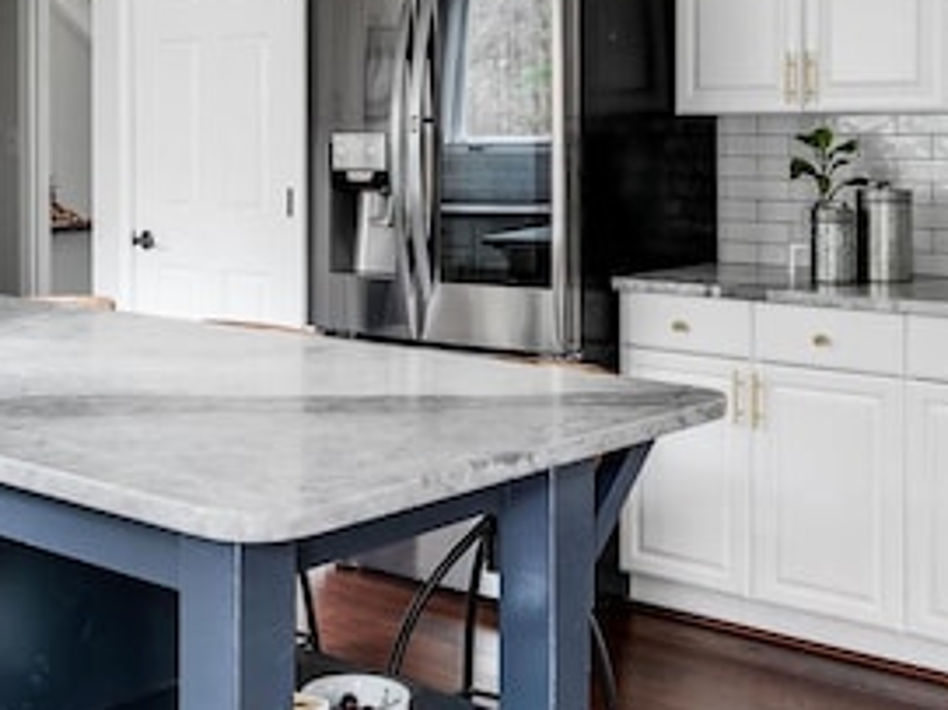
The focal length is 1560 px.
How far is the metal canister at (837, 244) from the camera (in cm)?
403.1
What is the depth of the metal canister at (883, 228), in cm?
401.6
